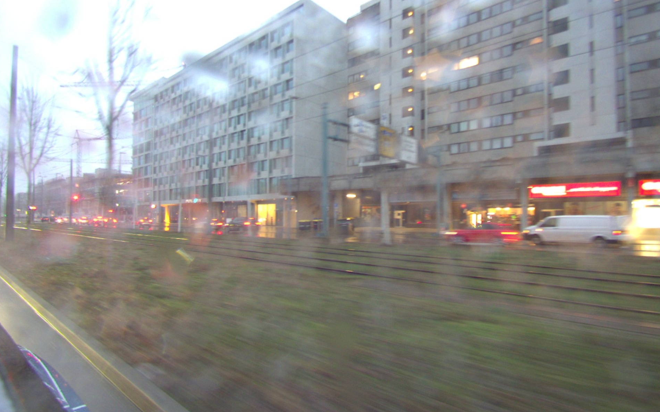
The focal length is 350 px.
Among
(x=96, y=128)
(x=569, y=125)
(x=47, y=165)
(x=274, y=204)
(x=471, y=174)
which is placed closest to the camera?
(x=96, y=128)

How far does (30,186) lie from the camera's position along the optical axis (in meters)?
14.3

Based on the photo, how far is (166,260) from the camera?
10676mm

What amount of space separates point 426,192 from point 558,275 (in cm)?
3550

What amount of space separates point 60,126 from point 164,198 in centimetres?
6883

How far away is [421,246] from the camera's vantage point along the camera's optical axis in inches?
643

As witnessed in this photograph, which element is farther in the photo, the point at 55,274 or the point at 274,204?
the point at 274,204

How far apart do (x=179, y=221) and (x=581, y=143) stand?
3794 cm

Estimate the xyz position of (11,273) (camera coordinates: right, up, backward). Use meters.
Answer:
(-7.54, -1.55, -8.10)

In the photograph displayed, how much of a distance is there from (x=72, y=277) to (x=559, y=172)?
104 ft

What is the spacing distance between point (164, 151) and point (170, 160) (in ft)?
12.2

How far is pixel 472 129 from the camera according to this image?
45358 mm

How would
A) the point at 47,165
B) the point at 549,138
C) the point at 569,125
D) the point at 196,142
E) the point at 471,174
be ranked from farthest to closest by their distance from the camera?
1. the point at 196,142
2. the point at 549,138
3. the point at 569,125
4. the point at 471,174
5. the point at 47,165

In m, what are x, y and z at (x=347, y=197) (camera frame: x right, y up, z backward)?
(2.74, 1.24, -54.00)

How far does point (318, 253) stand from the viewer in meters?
13.2

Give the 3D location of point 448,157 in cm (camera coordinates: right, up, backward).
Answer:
(1615, 636, -4725)

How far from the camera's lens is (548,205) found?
37416mm

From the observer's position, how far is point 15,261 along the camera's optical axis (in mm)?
9876

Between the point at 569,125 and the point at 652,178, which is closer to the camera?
the point at 652,178

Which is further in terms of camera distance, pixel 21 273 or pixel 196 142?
pixel 196 142

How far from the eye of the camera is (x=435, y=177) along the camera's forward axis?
34.6 metres

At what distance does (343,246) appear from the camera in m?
16.5

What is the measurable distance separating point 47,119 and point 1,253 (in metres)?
5.65
